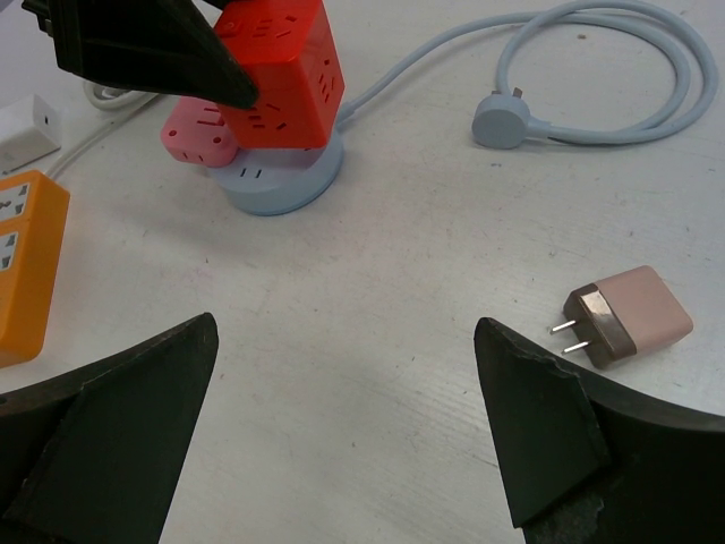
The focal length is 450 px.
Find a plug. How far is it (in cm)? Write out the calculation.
Position in the image: (623, 316)
Endpoints: (606, 278), (631, 355)
Apparent size = sqrt((631 - 606)**2 + (355 - 278)**2) = 81 px
Physical size ~ 4.1 cm
Distance = focal length * physical size / apparent size = 450 * 4.1 / 81 = 22.8 cm
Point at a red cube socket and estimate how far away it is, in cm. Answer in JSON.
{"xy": [280, 40], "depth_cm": 22.5}
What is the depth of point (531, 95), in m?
0.329
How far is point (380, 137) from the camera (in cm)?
34.1
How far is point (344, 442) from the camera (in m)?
0.246
